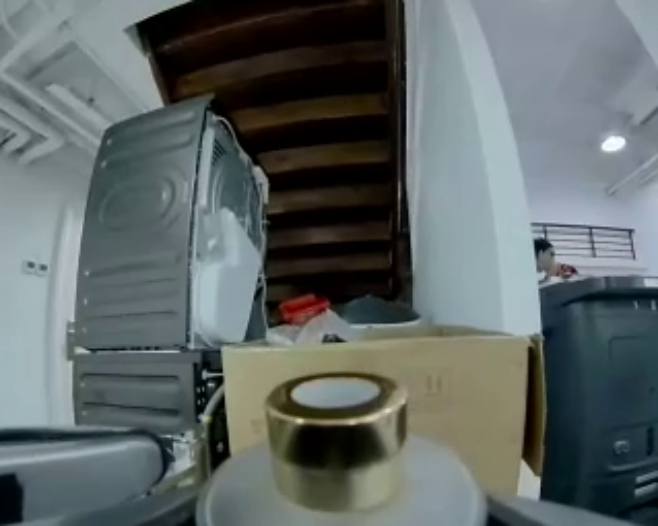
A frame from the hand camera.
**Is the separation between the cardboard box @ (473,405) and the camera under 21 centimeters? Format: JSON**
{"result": false}

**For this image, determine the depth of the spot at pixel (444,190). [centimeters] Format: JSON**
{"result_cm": 123.0}

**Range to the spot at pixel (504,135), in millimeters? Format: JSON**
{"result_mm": 759}

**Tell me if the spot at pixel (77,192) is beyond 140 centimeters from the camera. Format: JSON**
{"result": true}

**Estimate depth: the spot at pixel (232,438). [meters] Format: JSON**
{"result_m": 0.459}

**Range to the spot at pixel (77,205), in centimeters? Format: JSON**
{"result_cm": 234.8}

